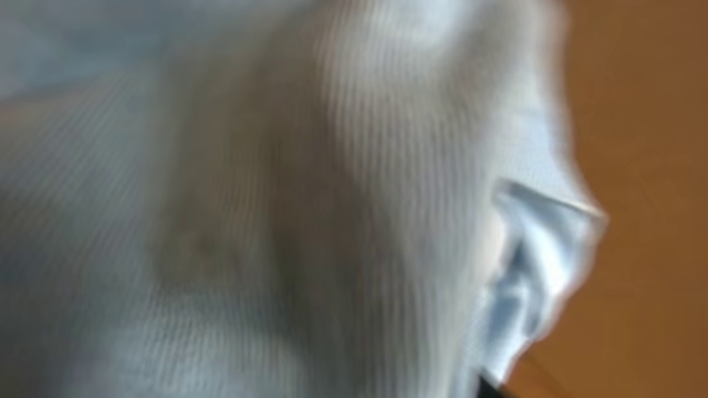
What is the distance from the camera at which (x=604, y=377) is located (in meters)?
0.380

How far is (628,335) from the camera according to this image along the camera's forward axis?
1.024 feet

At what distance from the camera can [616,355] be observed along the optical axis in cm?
34.2
